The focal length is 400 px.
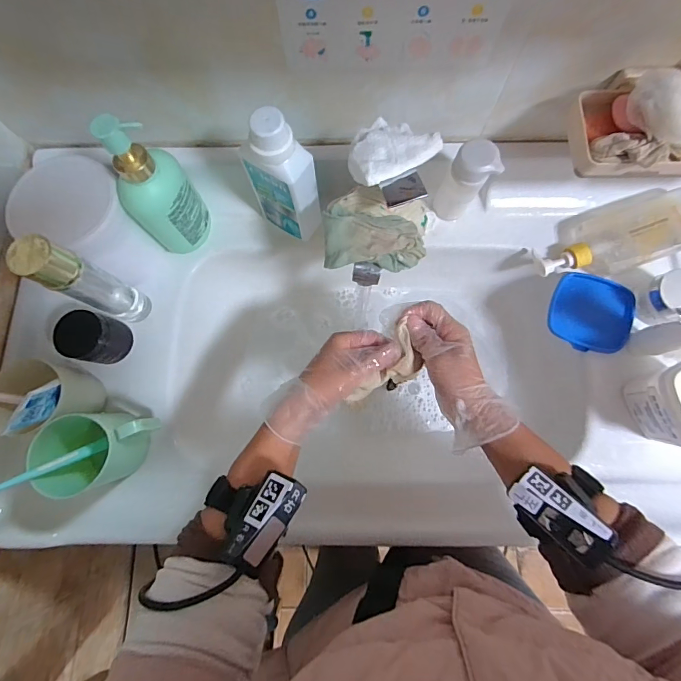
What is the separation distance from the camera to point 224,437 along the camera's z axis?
2.000ft

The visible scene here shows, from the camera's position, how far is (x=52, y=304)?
51.4 cm

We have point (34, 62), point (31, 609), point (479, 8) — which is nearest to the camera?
point (479, 8)

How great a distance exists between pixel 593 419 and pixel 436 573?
0.891 feet

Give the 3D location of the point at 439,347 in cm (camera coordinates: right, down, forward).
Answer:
(9.5, 0.3, 39.2)

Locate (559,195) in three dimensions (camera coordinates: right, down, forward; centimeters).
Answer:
(30.1, -20.4, 53.6)

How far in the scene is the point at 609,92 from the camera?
386 millimetres

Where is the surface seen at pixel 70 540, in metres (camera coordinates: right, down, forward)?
(-0.305, 0.219, 0.478)

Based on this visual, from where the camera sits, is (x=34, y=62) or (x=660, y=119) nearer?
(x=660, y=119)

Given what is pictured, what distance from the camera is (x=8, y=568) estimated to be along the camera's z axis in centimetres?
52.3

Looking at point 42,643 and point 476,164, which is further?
point 42,643

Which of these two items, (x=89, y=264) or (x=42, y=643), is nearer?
(x=89, y=264)

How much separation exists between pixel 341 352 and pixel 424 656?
230 mm

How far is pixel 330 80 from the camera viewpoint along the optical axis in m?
0.401

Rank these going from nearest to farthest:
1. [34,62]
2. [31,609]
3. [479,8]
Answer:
[479,8], [34,62], [31,609]

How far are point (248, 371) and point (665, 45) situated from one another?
2.035ft

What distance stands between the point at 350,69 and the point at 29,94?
1.229ft

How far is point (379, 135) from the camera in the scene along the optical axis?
14.93 inches

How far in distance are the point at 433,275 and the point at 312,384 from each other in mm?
323

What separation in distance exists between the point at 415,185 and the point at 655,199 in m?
0.364

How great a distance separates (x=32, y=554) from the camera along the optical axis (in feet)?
1.847

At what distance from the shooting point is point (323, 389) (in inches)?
15.13

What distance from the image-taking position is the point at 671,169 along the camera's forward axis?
39.5cm
